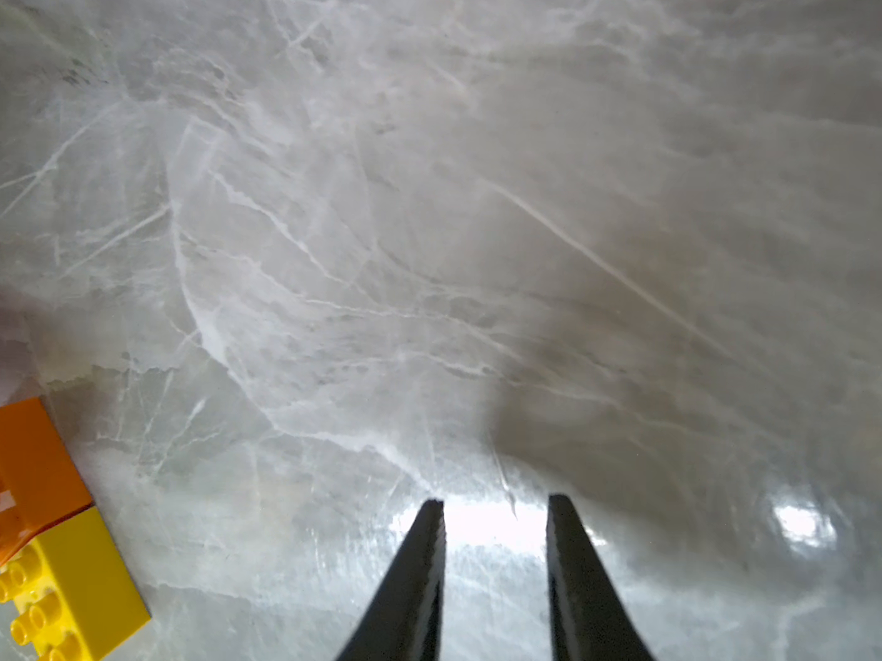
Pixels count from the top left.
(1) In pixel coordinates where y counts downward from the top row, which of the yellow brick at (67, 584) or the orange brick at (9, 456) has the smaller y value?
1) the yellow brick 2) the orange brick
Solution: 2
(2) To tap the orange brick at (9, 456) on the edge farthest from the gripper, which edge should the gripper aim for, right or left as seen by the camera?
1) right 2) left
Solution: 2
